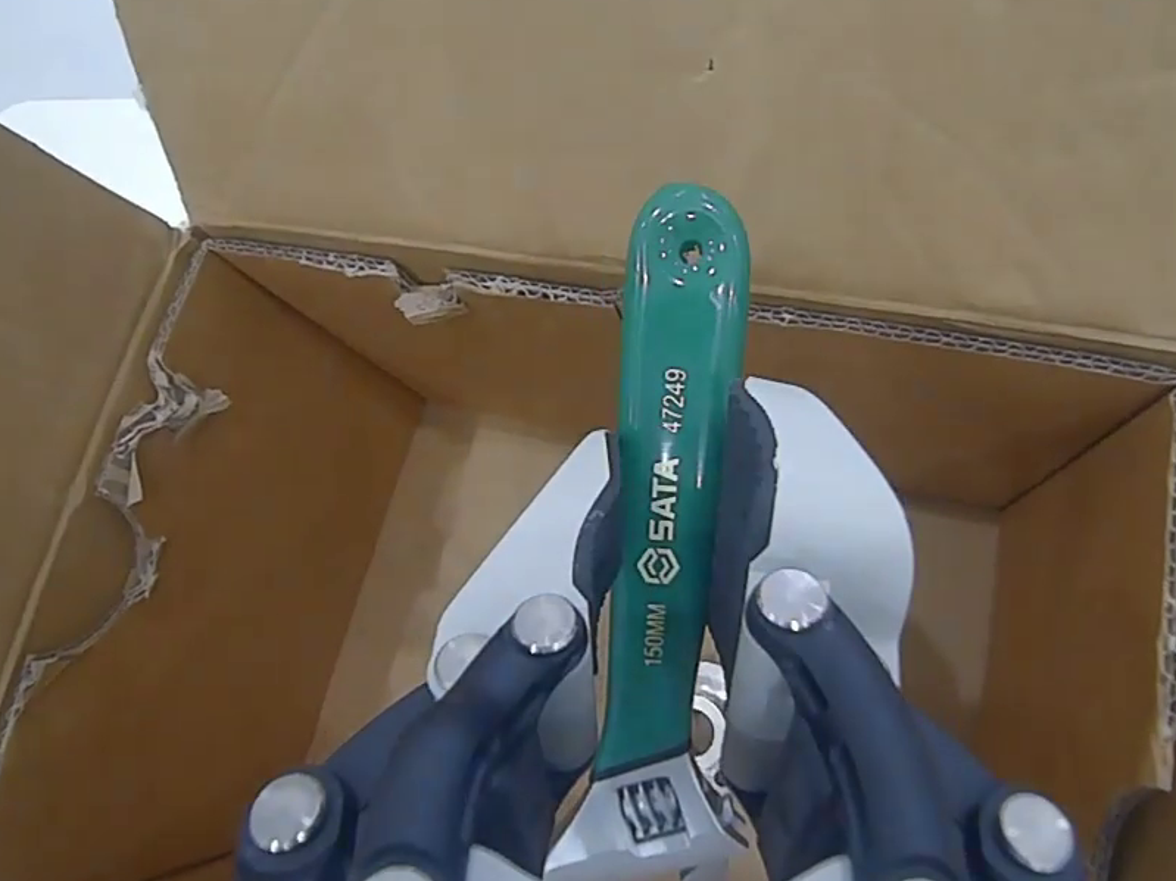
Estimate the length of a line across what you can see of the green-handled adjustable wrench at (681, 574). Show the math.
Physical size ≈ 12.5 cm
Edge pixels: (642, 876), (730, 205)
Size in the image = √((730 - 642)² + (876 - 205)²) = 677 px
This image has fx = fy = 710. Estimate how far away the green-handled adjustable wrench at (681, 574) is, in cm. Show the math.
Depth = focal length × physical size / size in the image = 710 × 12.5 / 677 = 13.1 cm
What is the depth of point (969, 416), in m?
0.213
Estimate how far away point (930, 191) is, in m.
0.155
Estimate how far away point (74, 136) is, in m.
0.489
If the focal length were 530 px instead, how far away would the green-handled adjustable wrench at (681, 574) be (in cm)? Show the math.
Depth = focal length × physical size / size in the image = 530 × 12.5 / 677 = 9.8 cm
